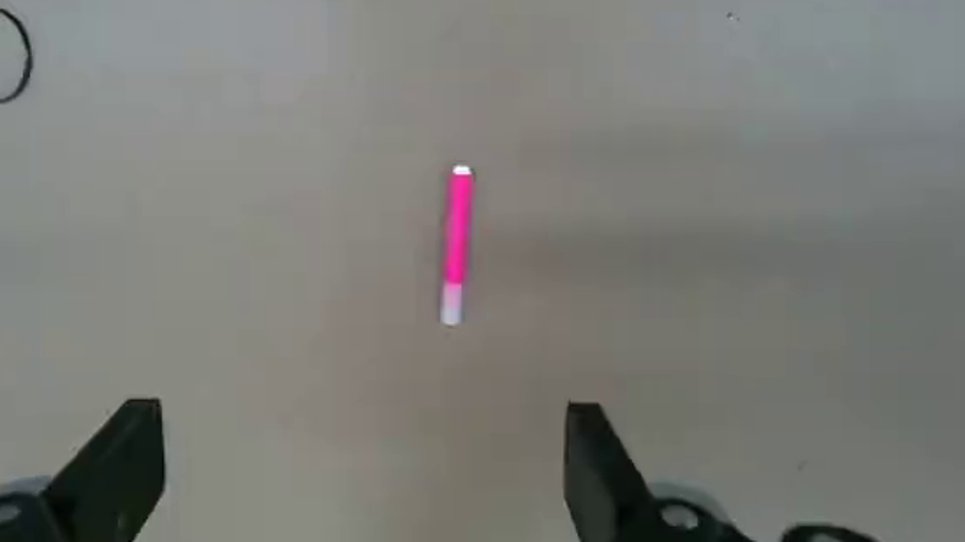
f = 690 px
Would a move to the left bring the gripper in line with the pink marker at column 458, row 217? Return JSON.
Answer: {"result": false}
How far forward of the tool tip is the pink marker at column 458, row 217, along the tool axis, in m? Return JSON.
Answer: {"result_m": 0.403}
